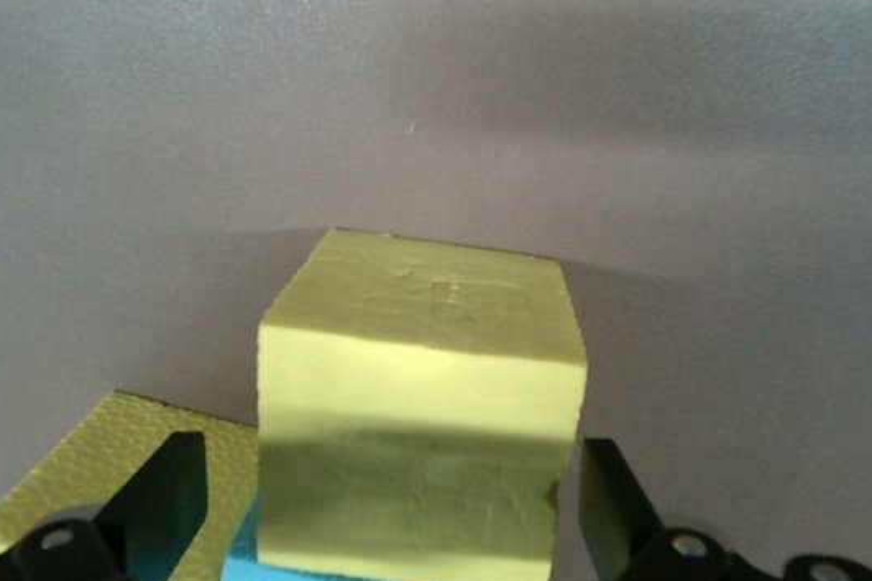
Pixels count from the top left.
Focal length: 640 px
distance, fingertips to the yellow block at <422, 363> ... 0.058 meters
